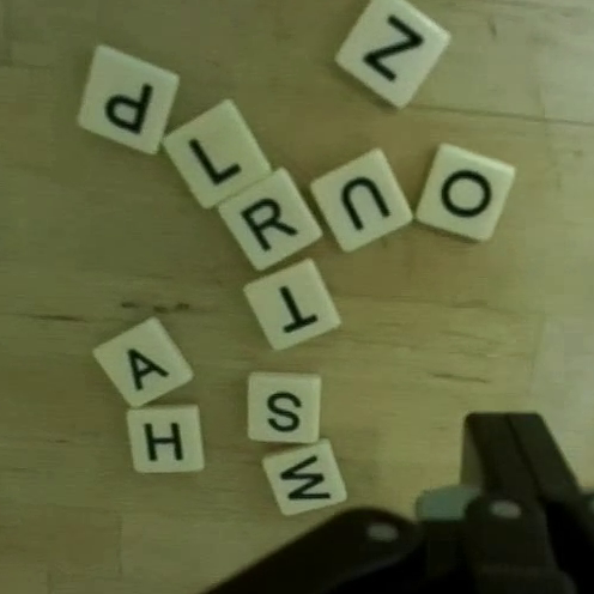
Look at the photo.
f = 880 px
the tile located at (395, 43) aperture needed (cm):
1.9
viewer distance to the tile located at (395, 43) (cm):
19.1
